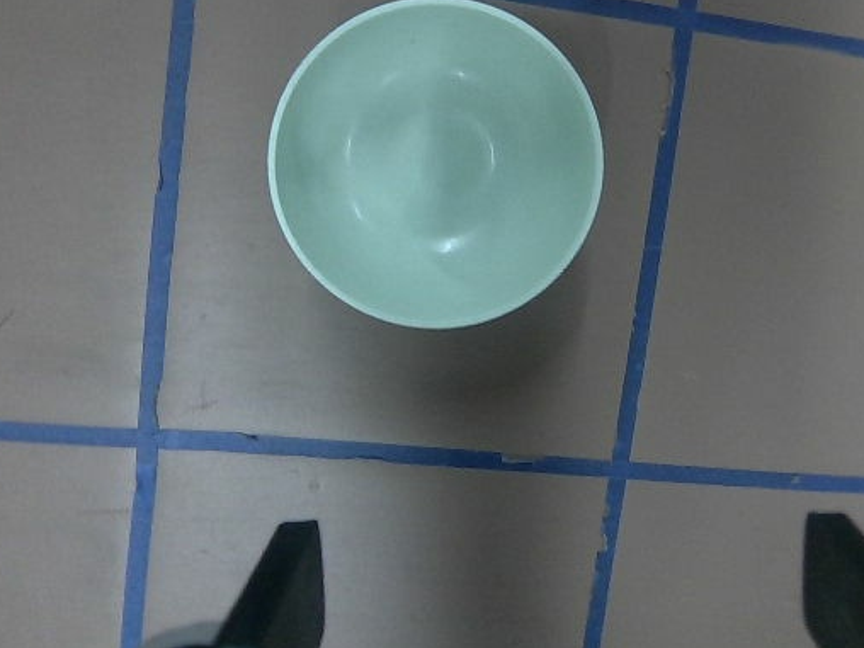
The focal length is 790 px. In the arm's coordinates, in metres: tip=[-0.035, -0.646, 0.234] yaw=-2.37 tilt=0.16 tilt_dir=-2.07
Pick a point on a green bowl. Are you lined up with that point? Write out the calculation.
Green bowl: at (436, 164)
Spot straight below the gripper: (451, 332)
Offset right in the picture ≈ -0.006 m
Offset up in the picture ≈ 0.085 m
Picture right, in the arm's axes = (cos(yaw), sin(yaw)) = (cos(-2.37), sin(-2.37)) = (-0.717, -0.697)
Picture up, in the arm's axes = (-sin(yaw), cos(yaw)) = (0.697, -0.717)
Move = offset right × picture right + offset up × picture up = -0.006 × (-0.717, -0.697) + 0.085 × (0.697, -0.717) = (0.064, -0.057) m
New position = tip + move = (-0.035, -0.646) + (0.064, -0.057) = (0.029, -0.703) m
Distance to move = √(0.064² + (-0.057)²) = 0.086 m
Lined up (within 0.02 m)? 0.086 ≥ 0.02, so no
